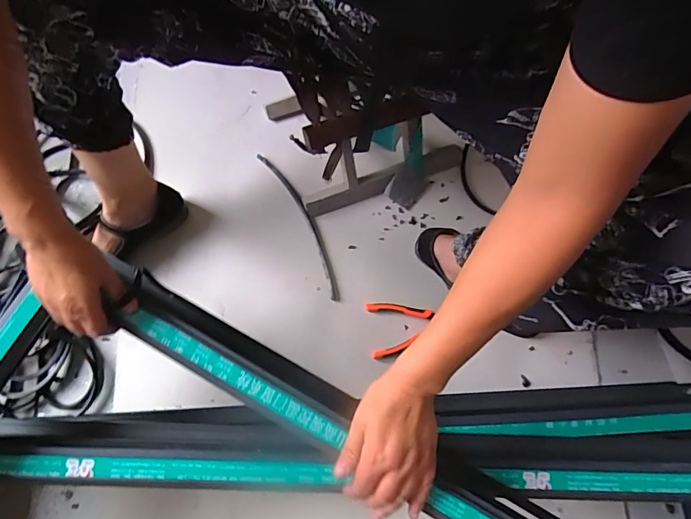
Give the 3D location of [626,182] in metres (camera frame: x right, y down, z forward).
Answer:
(0.198, -0.054, 0.333)

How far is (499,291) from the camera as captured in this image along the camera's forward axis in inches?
15.49

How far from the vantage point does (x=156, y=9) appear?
42.7 centimetres

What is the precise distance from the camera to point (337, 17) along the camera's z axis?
0.47 m

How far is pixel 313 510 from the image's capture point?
27.82 inches

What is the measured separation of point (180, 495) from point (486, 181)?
76.1 centimetres

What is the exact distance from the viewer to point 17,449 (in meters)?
0.54

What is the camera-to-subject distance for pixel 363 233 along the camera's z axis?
83.0cm

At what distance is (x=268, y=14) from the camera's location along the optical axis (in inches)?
18.30

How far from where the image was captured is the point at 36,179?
381mm

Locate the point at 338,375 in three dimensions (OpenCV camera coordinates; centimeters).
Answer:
(-1.3, 19.5, 74.8)

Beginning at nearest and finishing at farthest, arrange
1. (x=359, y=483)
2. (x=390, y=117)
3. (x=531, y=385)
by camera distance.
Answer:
(x=359, y=483) → (x=390, y=117) → (x=531, y=385)

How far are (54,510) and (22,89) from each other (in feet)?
2.16

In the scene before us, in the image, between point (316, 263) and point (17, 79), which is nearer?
point (17, 79)

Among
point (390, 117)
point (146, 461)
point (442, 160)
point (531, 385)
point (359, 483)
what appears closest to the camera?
point (359, 483)

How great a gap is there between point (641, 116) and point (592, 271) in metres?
0.22

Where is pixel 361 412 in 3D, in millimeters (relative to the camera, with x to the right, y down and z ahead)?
(15, 157, 456)

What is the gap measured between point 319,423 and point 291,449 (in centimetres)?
9.2

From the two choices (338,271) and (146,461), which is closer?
(146,461)

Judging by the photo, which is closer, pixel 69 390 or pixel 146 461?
pixel 146 461

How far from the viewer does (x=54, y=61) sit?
446mm

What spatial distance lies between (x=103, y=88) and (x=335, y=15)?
0.29 metres

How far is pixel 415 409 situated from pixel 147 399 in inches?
19.72
